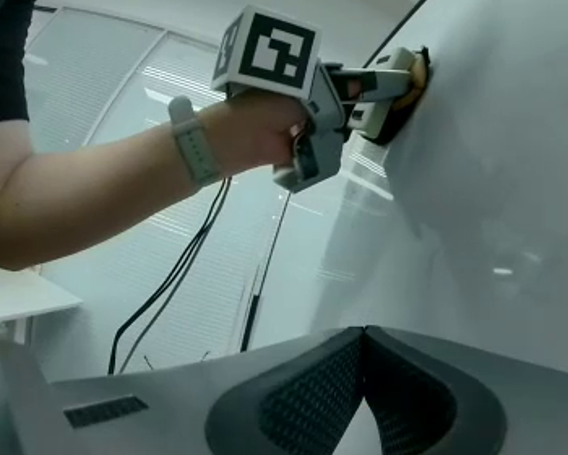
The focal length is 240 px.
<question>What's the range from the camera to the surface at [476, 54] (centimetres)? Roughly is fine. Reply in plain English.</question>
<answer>From the viewpoint of this photo, the surface at [476, 54] is 14 centimetres away.</answer>
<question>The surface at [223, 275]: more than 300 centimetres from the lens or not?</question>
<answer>nope</answer>
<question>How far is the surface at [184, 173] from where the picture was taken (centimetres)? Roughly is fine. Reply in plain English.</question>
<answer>The distance from the camera to the surface at [184, 173] is 22 centimetres.</answer>
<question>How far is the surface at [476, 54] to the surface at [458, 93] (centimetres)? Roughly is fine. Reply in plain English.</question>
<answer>Between the surface at [476, 54] and the surface at [458, 93], the distance is 5 centimetres.</answer>
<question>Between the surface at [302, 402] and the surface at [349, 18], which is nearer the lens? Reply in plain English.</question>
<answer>Comparing the surface at [349, 18] with the surface at [302, 402], the nearer to the camera is the surface at [302, 402].</answer>
